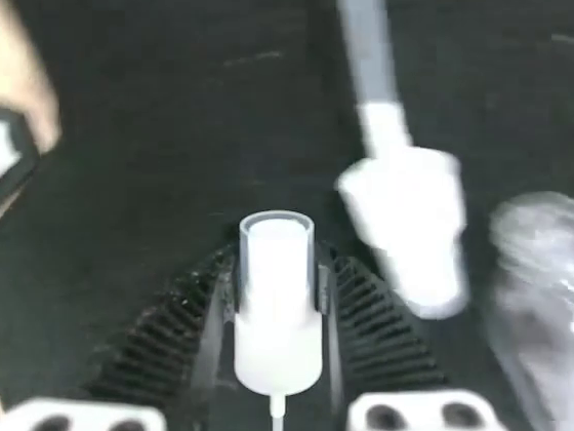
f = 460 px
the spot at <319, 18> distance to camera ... 0.107 m
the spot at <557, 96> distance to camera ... 0.114 m
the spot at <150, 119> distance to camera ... 0.115 m
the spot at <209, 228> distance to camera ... 0.126 m
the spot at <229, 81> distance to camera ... 0.112 m
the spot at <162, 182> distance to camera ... 0.121 m
